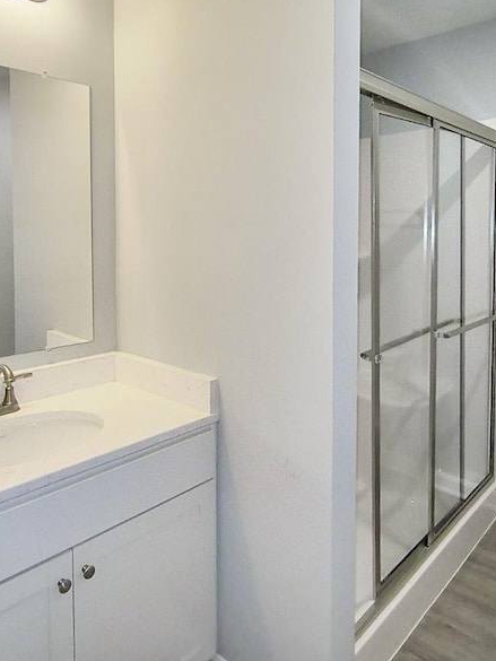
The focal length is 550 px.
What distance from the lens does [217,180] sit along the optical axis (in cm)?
153

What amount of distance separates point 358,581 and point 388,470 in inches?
15.7

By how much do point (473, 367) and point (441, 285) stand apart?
1.82ft

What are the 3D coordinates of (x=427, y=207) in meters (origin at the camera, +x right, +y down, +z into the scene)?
(0.67, -0.46, 2.09)

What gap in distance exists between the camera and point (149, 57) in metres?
1.74

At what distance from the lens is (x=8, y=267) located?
5.61 feet

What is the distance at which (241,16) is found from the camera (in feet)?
4.72

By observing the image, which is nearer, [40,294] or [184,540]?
[184,540]

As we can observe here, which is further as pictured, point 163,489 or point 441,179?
point 441,179

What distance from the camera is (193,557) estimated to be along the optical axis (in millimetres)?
1549

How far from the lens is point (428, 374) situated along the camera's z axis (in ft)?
7.21

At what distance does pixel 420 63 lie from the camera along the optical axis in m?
2.77

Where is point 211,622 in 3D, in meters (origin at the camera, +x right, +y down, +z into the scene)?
(-0.11, 0.88, 1.62)

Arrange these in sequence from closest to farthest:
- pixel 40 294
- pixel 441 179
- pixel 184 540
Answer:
pixel 184 540 → pixel 40 294 → pixel 441 179

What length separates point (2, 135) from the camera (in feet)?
5.48

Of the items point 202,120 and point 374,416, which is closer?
point 202,120

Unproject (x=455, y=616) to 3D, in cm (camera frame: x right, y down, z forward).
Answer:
(77, 105, 198)

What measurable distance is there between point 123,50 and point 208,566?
1653 mm

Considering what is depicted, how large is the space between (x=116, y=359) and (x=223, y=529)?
2.28ft

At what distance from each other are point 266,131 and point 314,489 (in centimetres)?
90

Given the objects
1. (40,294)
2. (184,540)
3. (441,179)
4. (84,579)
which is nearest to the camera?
(84,579)

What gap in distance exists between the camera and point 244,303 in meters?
1.49

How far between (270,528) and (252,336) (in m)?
0.53
